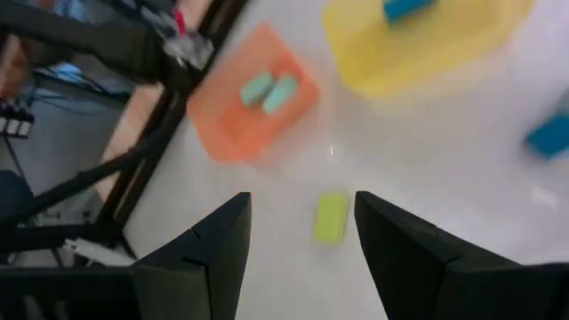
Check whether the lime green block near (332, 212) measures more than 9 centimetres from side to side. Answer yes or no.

no

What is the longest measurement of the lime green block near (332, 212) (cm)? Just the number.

6.3

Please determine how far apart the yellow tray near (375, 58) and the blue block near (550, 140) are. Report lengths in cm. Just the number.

20.8

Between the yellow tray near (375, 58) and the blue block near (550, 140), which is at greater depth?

yellow tray

